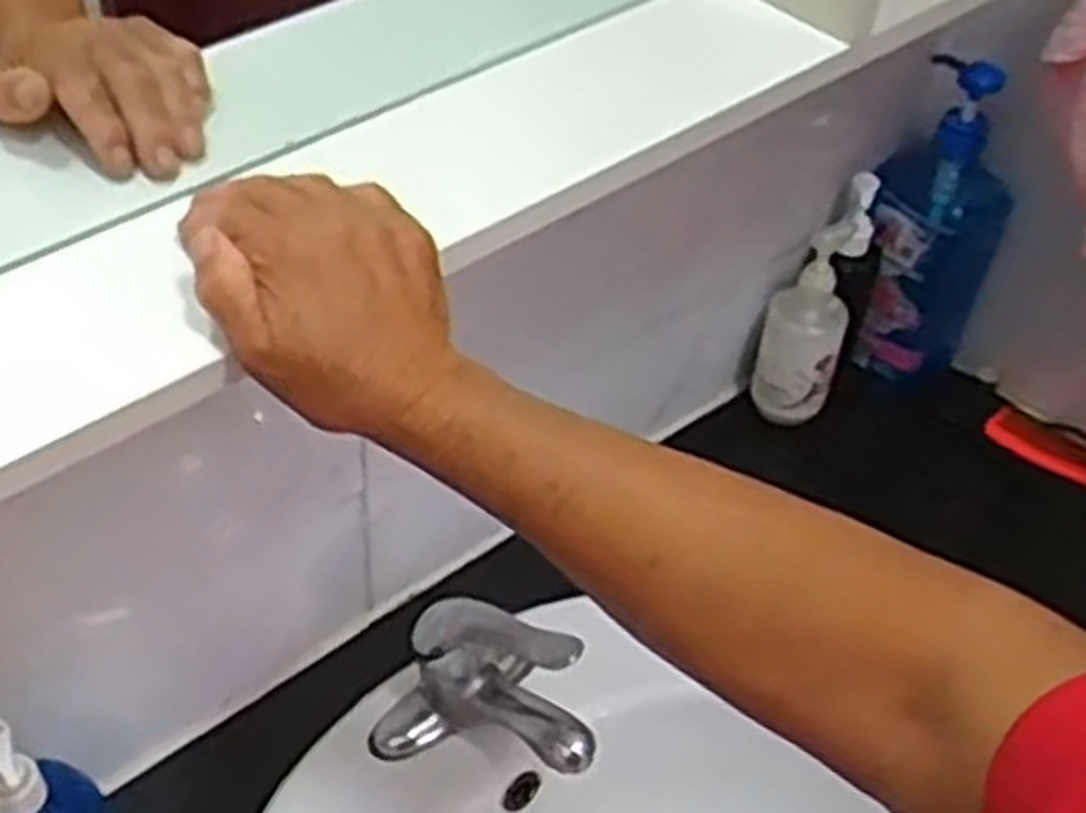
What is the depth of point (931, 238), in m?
0.94
